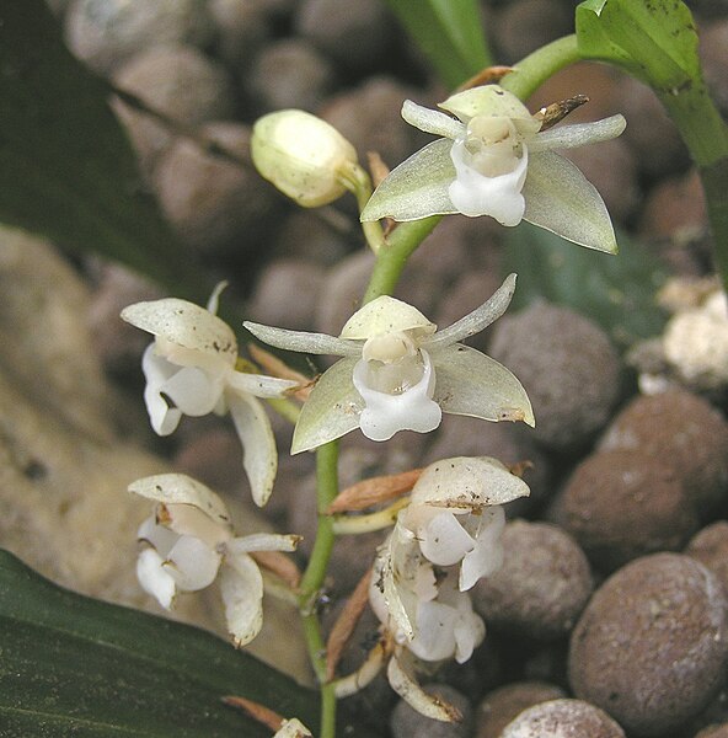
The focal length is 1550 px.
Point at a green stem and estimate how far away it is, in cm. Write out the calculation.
Pixel: (319, 578)
Edge pixels: (319, 733), (324, 445)
Size in the image = √((324 − 319)² + (733 − 445)²) = 288 px
Actual size ≈ 3.0 cm
Distance = focal length × actual size / size in the image = 1550 × 3.0 / 288 = 16.1 cm
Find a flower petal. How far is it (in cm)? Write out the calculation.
Pixel: (466, 484)
Edge pixels: (412, 490), (523, 481)
Size in the image = √((523 − 412)² + (490 − 481)²) = 111 px
Actual size ≈ 1.1 cm
Distance = focal length × actual size / size in the image = 1550 × 1.1 / 111 = 15.4 cm
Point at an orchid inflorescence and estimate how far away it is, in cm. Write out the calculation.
Pixel: (368, 385)
Edge pixels: (284, 734), (486, 85)
Size in the image = √((486 − 284)² + (734 − 85)²) = 680 px
Actual size ≈ 6.7 cm
Distance = focal length × actual size / size in the image = 1550 × 6.7 / 680 = 15.3 cm
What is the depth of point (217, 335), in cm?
16.1
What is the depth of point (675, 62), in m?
0.163
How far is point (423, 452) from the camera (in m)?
0.212
